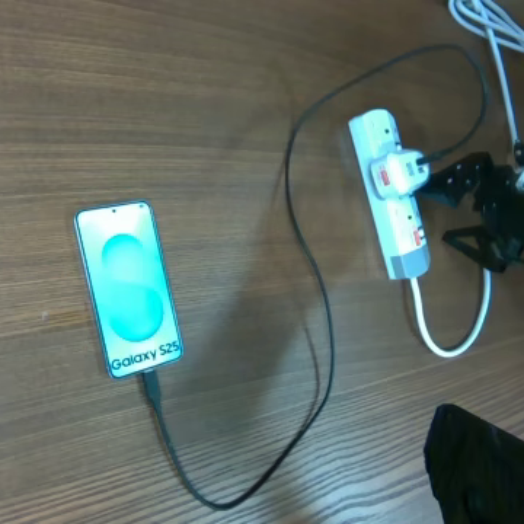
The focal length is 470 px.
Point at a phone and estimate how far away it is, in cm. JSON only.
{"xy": [115, 227], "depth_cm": 41.3}
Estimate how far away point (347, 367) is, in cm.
53.6
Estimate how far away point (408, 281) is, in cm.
60.0
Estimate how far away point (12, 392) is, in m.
0.368
